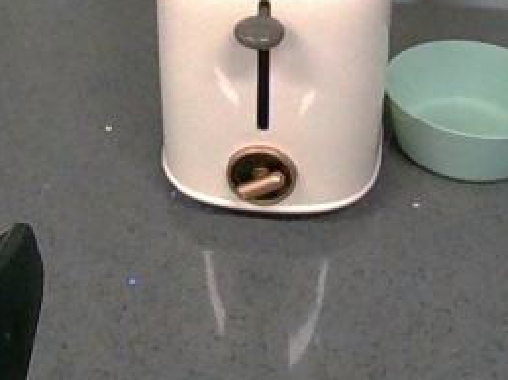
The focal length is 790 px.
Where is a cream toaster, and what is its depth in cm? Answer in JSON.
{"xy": [273, 22], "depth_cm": 37.4}
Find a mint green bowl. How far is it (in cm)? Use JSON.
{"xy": [479, 110], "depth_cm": 57.0}
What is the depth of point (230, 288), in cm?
42.2
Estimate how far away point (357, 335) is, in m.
0.396
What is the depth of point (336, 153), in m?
0.433
